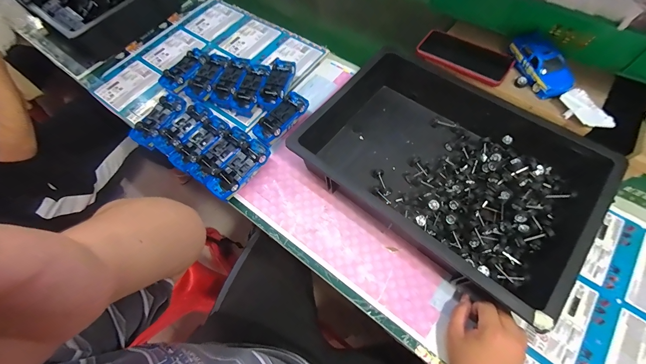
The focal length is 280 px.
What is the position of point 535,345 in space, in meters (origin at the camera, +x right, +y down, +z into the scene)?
(0.308, 0.236, 0.403)

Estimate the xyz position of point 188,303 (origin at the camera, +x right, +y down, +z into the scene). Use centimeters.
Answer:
(-34.5, 31.1, 71.5)

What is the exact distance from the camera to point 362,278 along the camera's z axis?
45.7 centimetres

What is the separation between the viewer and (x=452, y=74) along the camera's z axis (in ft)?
1.77

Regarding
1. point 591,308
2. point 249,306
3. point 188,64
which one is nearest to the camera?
point 591,308

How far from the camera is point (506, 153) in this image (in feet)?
1.68

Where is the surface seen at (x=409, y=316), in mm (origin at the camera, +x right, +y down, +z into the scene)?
(132, 206, 427)

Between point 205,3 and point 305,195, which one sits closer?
point 305,195

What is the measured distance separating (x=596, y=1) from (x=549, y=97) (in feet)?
0.52

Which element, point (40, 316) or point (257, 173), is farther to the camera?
point (257, 173)

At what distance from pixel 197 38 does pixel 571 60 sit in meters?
0.86

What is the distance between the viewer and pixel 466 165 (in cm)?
50.2

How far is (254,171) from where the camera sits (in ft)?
1.74

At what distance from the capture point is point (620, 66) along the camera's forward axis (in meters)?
0.50

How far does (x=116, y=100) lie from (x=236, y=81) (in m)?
0.32

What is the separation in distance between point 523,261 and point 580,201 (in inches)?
5.12

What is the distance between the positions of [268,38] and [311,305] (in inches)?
26.25

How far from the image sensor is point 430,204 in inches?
17.83

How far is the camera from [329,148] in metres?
0.57

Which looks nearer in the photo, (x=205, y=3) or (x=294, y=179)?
(x=294, y=179)

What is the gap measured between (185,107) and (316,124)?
1.024 ft

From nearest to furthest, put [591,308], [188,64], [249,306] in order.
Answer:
[591,308] < [249,306] < [188,64]

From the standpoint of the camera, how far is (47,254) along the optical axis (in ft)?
0.33
